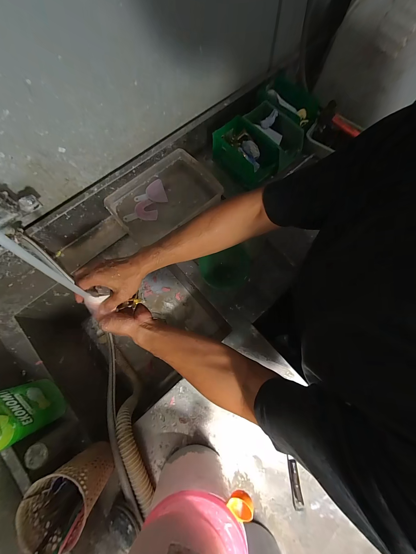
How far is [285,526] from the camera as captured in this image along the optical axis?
16.65 inches

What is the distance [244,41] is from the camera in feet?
2.189

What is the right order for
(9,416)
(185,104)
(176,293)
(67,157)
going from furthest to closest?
1. (176,293)
2. (185,104)
3. (67,157)
4. (9,416)

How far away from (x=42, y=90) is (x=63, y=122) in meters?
0.059

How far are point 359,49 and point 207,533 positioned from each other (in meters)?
1.017

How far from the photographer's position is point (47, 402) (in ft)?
1.418

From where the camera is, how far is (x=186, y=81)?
1.733 ft

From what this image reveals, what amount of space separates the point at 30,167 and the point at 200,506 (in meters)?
0.669

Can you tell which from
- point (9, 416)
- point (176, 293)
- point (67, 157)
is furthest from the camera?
point (176, 293)

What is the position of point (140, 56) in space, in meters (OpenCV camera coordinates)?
(-0.136, -0.445, 0.422)

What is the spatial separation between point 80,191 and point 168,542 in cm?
68.5

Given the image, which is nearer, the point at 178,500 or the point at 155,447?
the point at 178,500

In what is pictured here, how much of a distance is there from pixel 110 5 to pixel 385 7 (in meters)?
0.579

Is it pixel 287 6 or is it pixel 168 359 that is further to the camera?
pixel 287 6

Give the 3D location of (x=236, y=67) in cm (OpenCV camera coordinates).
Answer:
(10.5, -76.6, 76.6)

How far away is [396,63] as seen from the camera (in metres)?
0.507

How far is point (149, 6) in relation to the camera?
345mm

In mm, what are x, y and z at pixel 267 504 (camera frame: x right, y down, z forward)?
(124, 477, 438)

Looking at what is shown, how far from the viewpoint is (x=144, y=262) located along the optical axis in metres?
0.396

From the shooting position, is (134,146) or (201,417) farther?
(134,146)

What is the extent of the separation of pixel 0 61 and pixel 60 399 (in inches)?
23.86

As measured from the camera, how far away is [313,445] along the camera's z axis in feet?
0.693

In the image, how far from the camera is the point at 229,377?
33.4cm
